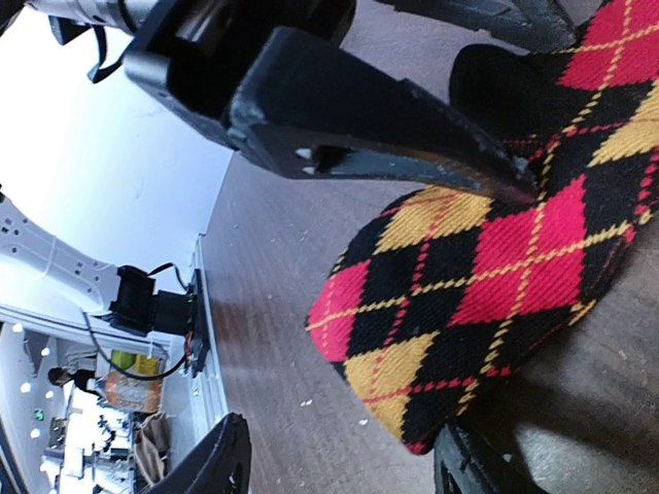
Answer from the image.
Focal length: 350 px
Say whether the surface at 637,259 sits closer to the lens than the surface at 291,197 does. Answer yes or no. Yes.
Say whether the surface at 286,205 sits closer to the lens than the surface at 307,292 does. Answer yes or no. No.
Say whether the surface at 36,287 sits closer to the lens than the surface at 413,322 does. Answer yes or no. No.
What's the distance to the surface at 497,186 from the camera position in centimetres? A rough figure will do. 8 cm.
